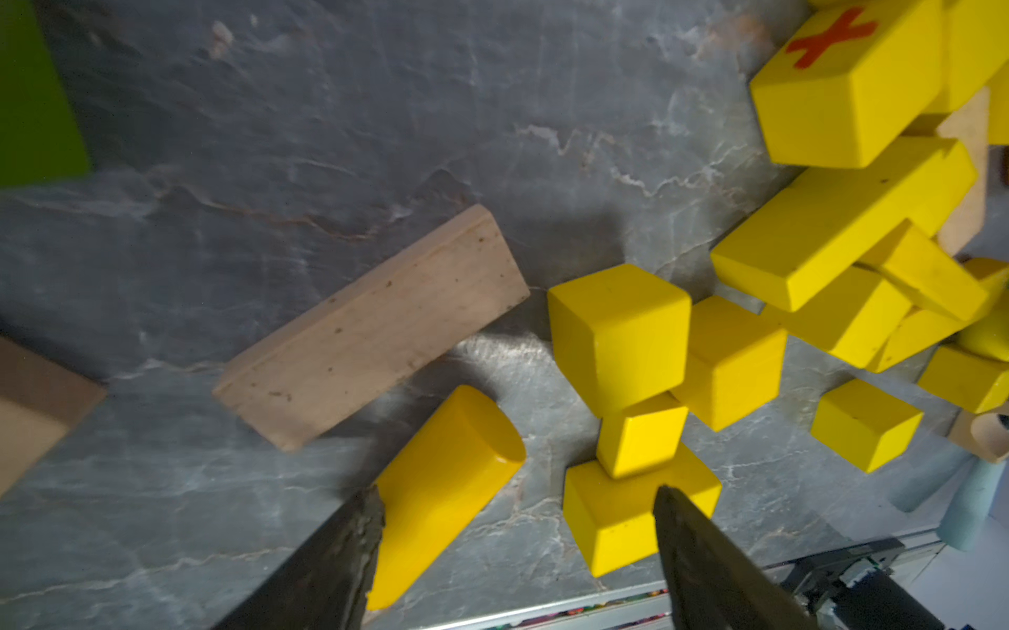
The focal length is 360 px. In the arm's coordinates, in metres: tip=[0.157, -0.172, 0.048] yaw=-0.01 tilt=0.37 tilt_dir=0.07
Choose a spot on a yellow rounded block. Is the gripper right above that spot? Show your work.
Yellow rounded block: at (442, 481)
Going straight down, the gripper lands at: (497, 482)
Offset right in the picture ~ -0.015 m
Offset up in the picture ~ 0.003 m
Picture right, in the arm's axes = (cos(yaw), sin(yaw)) = (cos(-0.01), sin(-0.01)) = (1.000, -0.010)
Picture up, in the arm's axes = (-sin(yaw), cos(yaw)) = (0.010, 1.000)
Move = offset right * picture right + offset up * picture up = -0.015 * (1.000, -0.010) + 0.003 * (0.010, 1.000) = (-0.015, 0.003) m
New position = tip + move = (0.157, -0.172) + (-0.015, 0.003) = (0.142, -0.169) m
Distance to move = sqrt((-0.015)**2 + 0.003**2) = 0.015 m
Lined up (within 0.02 m)? 0.015 < 0.02, so yes
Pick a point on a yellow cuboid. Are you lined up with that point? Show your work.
Yellow cuboid: at (616, 513)
Going straight down, the gripper lands at: (497, 482)
Offset right in the picture ~ 0.046 m
Offset up in the picture ~ -0.036 m
Picture right, in the arm's axes = (cos(yaw), sin(yaw)) = (cos(-0.01), sin(-0.01)) = (1.000, -0.010)
Picture up, in the arm's axes = (-sin(yaw), cos(yaw)) = (0.010, 1.000)
Move = offset right * picture right + offset up * picture up = 0.046 * (1.000, -0.010) + (-0.036) * (0.010, 1.000) = (0.046, -0.036) m
New position = tip + move = (0.157, -0.172) + (0.046, -0.036) = (0.203, -0.208) m
Distance to move = sqrt(0.046**2 + (-0.036)**2) = 0.058 m
Lined up (within 0.02 m)? 0.058 >= 0.02, so no
